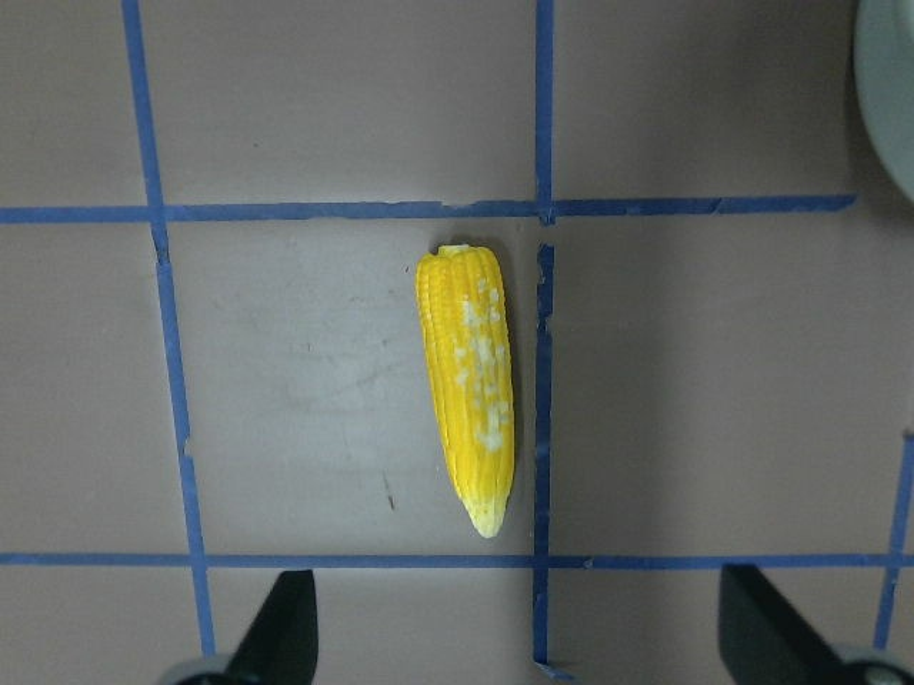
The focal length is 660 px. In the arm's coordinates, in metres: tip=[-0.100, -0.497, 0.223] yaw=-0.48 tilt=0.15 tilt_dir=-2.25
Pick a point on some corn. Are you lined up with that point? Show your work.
Corn: pixel (459, 278)
Spot straight below the gripper: (494, 344)
Offset right in the image ≈ -0.020 m
Offset up in the image ≈ 0.038 m
Image right, in the arm's axes = (cos(yaw), sin(yaw)) = (cos(-0.48), sin(-0.48)) = (0.887, -0.462)
Image up, in the arm's axes = (-sin(yaw), cos(yaw)) = (0.462, 0.887)
Move = offset right × image right + offset up × image up = -0.020 × (0.887, -0.462) + 0.038 × (0.462, 0.887) = (0.000, 0.043) m
Target = tip + move = (-0.100, -0.497) + (0.000, 0.043) = (-0.100, -0.454) m
Distance to move = √(0.000² + 0.043²) = 0.043 m
Lined up (within 0.02 m)? 0.043 ≥ 0.02, so no
